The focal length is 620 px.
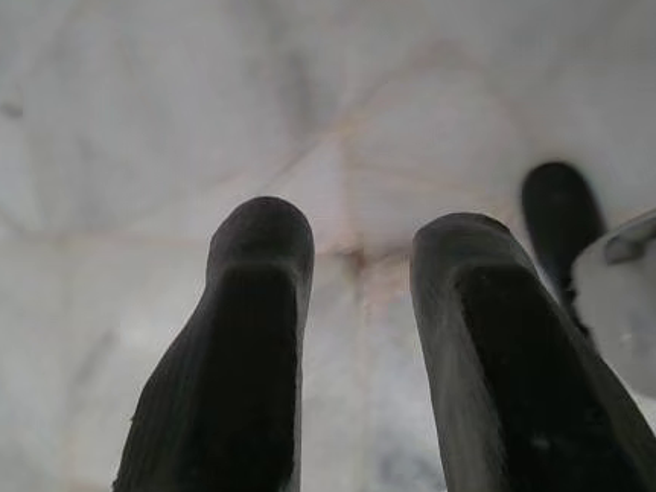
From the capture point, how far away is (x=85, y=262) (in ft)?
2.425

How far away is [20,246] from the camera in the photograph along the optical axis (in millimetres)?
768

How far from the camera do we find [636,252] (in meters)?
0.272

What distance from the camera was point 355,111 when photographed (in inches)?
25.19

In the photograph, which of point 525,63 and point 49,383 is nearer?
point 525,63

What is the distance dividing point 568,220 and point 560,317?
557mm

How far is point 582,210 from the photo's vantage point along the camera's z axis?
591mm

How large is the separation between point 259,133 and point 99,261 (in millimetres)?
250

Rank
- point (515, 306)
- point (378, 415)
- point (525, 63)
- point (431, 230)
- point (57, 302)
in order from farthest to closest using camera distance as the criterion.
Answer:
point (57, 302) > point (378, 415) > point (525, 63) > point (431, 230) > point (515, 306)

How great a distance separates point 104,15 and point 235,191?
0.262m

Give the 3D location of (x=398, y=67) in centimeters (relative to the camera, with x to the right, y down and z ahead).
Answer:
(7.1, -18.2, 62.4)

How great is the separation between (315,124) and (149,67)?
20.4cm

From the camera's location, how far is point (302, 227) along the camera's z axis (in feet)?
0.365

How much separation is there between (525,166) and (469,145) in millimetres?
59

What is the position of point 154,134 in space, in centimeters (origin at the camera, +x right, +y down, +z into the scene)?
(-19.5, -12.5, 69.1)

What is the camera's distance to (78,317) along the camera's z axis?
75.3 cm

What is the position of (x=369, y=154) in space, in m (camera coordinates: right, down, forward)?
(0.043, -0.095, 0.644)

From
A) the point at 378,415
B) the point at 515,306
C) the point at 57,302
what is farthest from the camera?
the point at 57,302

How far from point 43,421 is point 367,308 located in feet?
1.462

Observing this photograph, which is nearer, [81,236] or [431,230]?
[431,230]

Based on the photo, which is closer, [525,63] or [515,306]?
[515,306]

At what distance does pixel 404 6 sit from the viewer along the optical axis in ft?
2.018

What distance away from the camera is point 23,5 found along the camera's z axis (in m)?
0.751
